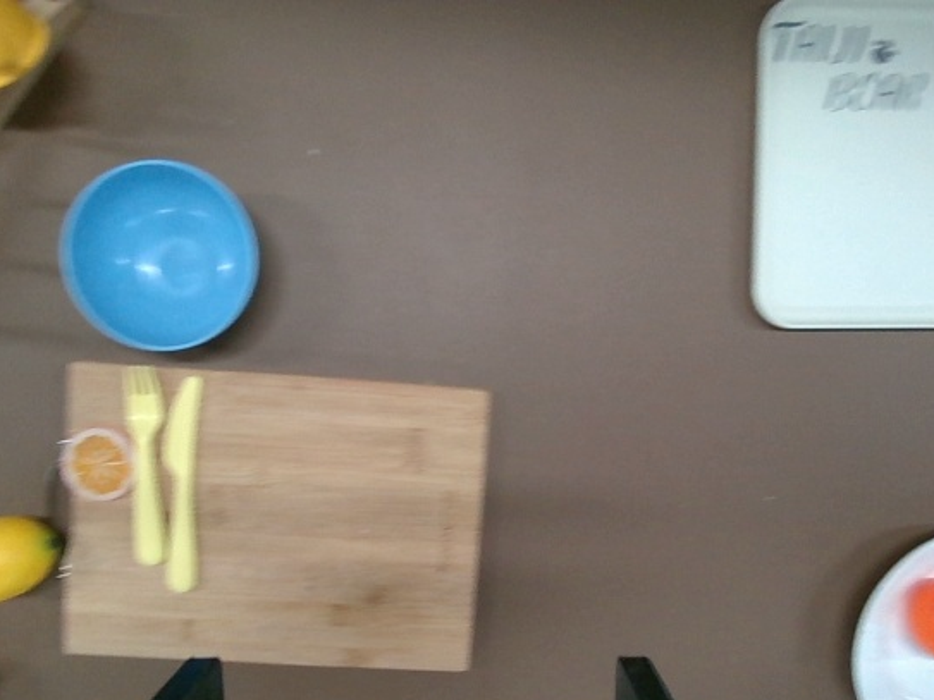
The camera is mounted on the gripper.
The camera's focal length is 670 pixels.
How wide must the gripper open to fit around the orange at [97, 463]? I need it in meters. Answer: 0.053 m
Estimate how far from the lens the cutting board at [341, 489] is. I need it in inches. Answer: 21.1 in
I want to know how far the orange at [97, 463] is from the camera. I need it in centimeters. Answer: 52.0 cm
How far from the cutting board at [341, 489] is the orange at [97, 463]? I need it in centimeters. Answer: 19.1 cm
